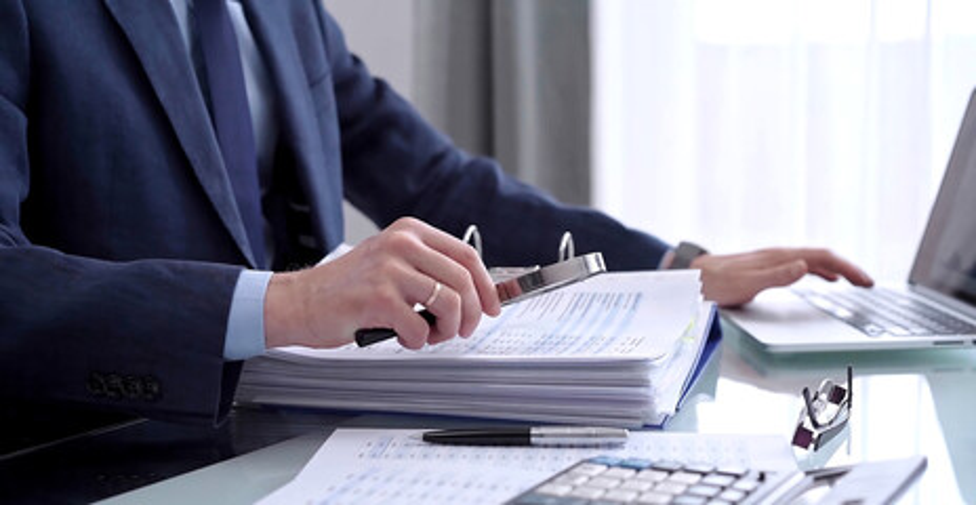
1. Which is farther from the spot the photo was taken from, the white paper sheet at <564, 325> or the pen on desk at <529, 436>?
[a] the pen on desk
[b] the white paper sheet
b
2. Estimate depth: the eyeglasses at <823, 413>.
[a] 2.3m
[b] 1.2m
b
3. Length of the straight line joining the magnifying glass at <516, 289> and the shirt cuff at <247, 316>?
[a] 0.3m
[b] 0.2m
b
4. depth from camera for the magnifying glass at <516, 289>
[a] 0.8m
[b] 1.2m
b
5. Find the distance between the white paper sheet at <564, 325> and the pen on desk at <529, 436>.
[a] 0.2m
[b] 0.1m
a
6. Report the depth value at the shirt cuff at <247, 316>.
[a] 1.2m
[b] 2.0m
a
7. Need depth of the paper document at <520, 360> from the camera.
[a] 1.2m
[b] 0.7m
a
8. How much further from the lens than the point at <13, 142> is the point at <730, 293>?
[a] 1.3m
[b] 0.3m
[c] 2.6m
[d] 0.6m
b
